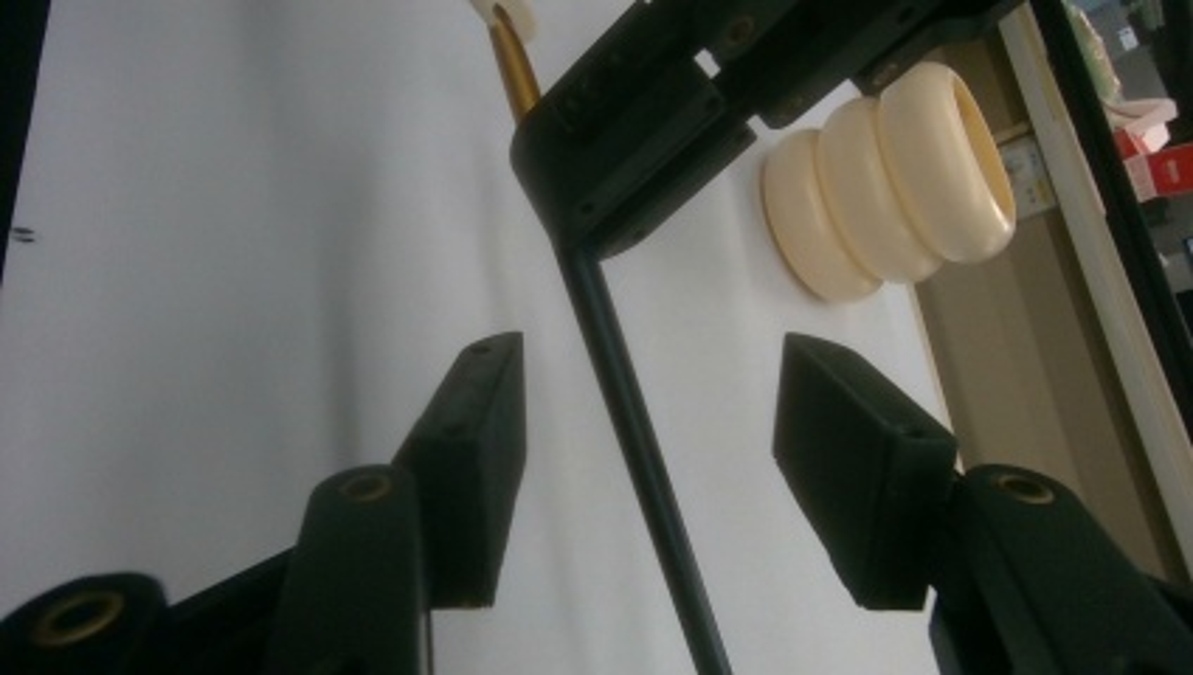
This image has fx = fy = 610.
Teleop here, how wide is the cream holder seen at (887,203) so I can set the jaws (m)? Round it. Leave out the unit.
0.13
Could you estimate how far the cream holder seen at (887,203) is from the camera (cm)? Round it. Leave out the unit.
29
